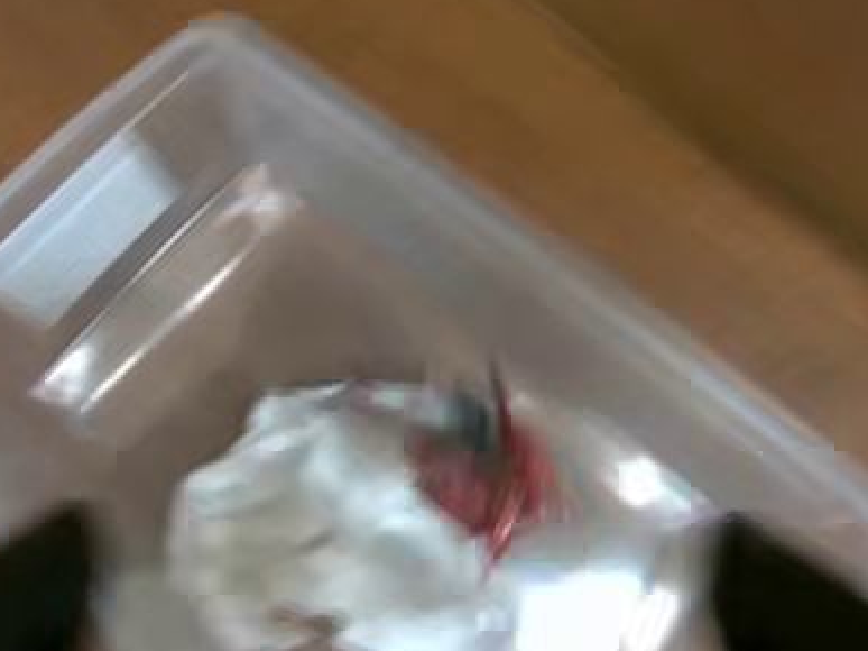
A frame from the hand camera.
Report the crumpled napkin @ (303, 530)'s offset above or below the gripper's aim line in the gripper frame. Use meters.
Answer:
0.157 down
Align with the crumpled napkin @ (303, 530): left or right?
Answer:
left
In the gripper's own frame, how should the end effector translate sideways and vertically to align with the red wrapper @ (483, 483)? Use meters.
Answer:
0.034 right / 0.150 down
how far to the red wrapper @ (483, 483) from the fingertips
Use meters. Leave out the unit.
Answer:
0.238
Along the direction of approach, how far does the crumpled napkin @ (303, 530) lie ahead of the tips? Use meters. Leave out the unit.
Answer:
0.158
